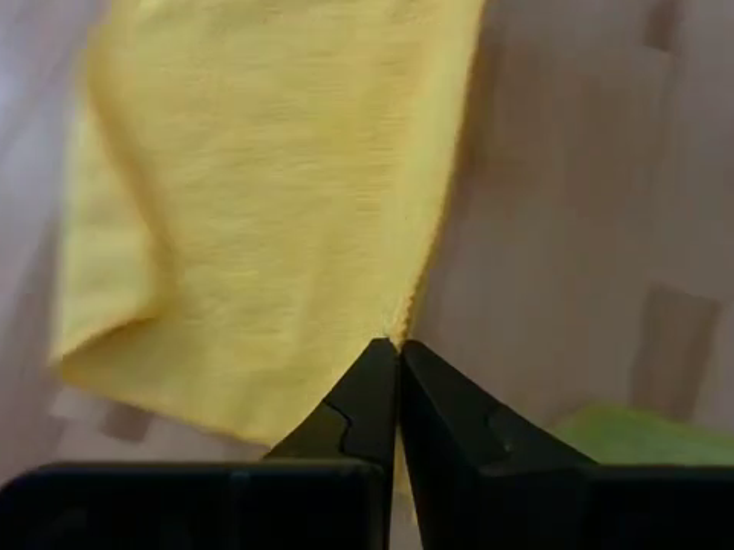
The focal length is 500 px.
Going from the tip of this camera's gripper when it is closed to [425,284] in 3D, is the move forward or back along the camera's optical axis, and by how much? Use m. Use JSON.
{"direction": "forward", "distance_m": 0.108}

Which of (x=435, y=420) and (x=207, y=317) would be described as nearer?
(x=435, y=420)

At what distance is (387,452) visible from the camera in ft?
0.198

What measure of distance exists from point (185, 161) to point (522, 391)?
18.5 cm

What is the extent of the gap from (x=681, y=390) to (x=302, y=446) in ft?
0.643

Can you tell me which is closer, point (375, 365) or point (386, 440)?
point (386, 440)

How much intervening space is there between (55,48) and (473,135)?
0.755 ft

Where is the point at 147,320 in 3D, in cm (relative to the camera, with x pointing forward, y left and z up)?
(21.3, 9.5, -2.0)

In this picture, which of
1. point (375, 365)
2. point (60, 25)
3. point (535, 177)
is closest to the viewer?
point (375, 365)

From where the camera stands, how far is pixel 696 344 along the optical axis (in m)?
0.206

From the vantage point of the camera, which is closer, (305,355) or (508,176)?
(305,355)

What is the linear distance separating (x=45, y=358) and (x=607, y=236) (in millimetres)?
254

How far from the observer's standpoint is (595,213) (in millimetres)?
226

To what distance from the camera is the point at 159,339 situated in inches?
8.30

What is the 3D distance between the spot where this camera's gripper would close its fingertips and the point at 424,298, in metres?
0.108

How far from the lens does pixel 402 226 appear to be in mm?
225

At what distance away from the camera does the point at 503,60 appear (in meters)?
0.254

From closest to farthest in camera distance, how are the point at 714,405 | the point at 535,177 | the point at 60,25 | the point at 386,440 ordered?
the point at 386,440 < the point at 714,405 < the point at 535,177 < the point at 60,25

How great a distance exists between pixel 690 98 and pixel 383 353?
238mm

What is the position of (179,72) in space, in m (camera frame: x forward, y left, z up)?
(0.251, 0.096, 0.103)

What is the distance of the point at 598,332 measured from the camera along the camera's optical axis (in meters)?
0.209

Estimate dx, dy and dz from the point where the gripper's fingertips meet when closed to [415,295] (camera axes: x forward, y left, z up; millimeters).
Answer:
(106, -12, 11)

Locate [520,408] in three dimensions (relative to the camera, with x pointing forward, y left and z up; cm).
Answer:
(20.0, -6.2, -5.4)

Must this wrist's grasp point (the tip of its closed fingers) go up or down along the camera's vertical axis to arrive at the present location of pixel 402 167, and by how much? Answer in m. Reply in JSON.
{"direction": "up", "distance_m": 0.071}

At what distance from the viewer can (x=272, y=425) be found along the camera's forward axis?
19.9cm

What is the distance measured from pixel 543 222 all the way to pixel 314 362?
0.120 m

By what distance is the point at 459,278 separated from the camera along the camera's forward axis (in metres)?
0.218
